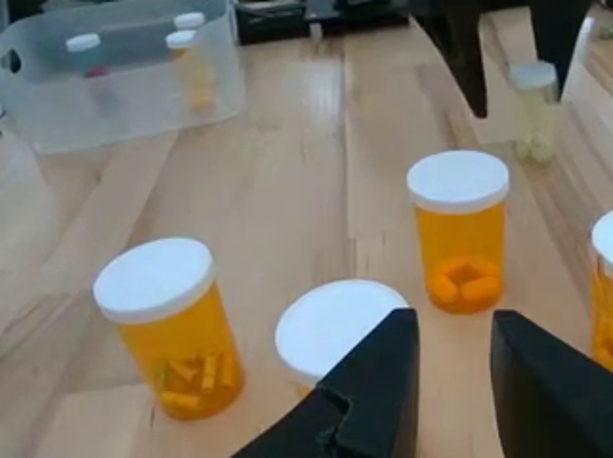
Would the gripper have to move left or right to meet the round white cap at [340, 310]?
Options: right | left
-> left
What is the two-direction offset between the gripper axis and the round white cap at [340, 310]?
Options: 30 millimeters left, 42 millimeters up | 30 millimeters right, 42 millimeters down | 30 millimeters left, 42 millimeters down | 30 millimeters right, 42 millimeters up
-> 30 millimeters left, 42 millimeters down
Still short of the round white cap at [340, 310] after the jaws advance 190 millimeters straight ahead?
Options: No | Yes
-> No
